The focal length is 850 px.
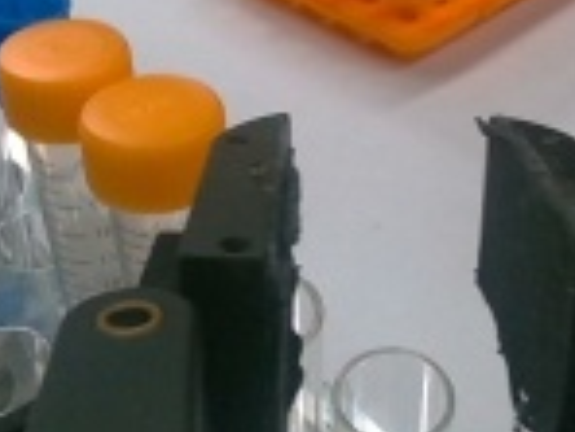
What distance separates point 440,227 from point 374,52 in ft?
0.38

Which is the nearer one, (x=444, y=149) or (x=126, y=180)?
(x=126, y=180)

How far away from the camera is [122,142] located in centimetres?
10.8

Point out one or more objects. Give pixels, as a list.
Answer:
- capped tubes (67,118)

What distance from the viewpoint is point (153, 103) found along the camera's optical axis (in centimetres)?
11.1

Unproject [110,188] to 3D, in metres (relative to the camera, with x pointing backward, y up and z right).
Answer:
(-0.114, 0.004, -0.024)

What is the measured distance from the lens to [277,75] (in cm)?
36.3

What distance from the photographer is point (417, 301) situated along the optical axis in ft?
0.88

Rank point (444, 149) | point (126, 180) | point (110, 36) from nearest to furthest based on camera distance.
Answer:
1. point (126, 180)
2. point (110, 36)
3. point (444, 149)

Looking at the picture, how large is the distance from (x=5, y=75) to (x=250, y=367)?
2.76 inches

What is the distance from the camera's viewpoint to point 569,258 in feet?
0.27

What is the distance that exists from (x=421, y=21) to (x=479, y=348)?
6.25 inches

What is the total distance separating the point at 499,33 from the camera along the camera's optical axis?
1.292 ft

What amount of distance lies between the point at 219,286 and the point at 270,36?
31.9 cm

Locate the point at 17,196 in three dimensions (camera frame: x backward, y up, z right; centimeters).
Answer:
(-18.6, 0.4, -5.9)

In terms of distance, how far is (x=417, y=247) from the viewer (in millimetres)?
287

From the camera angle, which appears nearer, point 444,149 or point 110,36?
point 110,36

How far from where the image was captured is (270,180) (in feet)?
0.30
